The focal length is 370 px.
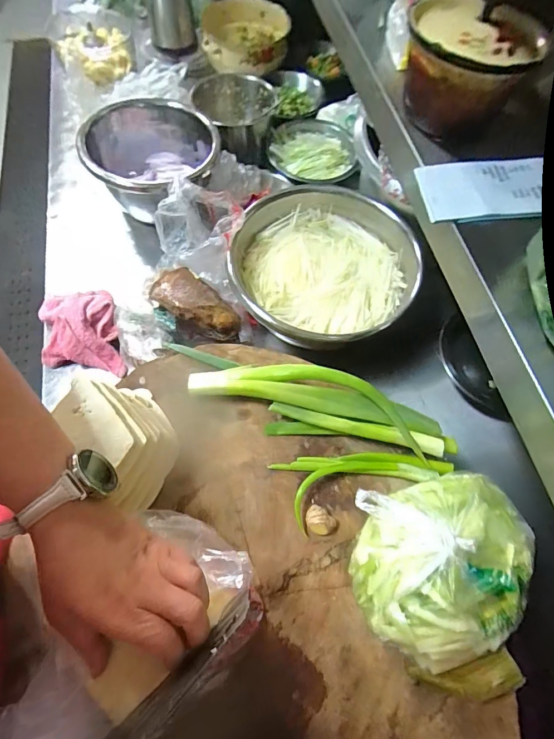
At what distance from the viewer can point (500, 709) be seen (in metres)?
0.28

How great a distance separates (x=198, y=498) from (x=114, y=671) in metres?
0.15

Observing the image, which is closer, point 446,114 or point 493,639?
point 493,639

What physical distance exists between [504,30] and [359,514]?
52.3 centimetres

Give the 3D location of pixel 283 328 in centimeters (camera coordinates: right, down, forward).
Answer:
(0.9, -4.9, 46.8)

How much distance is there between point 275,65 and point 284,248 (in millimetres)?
604

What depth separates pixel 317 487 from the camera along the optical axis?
37.0 centimetres

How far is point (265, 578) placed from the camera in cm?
33.0

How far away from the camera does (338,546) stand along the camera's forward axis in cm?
34.6

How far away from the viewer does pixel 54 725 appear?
231 millimetres

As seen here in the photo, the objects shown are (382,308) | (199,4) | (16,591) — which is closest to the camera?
(16,591)

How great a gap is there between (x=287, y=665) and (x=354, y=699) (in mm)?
63

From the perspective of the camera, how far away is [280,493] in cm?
36.6

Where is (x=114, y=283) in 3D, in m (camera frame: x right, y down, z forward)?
(-0.309, -0.160, 0.728)

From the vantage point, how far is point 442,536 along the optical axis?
281mm

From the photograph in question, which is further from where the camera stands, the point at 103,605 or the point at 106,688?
the point at 106,688

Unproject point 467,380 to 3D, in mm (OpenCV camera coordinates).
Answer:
(297, 20, 570)

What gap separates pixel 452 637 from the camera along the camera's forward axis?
0.26 meters

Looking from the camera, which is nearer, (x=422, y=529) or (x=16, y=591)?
(x=422, y=529)

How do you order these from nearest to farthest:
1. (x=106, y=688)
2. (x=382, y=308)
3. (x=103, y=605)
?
(x=103, y=605), (x=106, y=688), (x=382, y=308)

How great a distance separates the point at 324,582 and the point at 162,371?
281 millimetres

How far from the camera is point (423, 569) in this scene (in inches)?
10.90

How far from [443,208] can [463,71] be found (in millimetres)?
137
